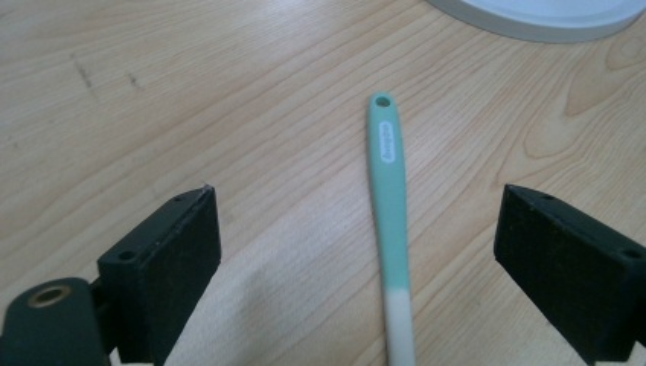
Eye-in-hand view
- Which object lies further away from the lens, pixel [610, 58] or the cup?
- cup not found
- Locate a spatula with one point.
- [390, 199]
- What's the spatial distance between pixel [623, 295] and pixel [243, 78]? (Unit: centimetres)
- 18.5 cm
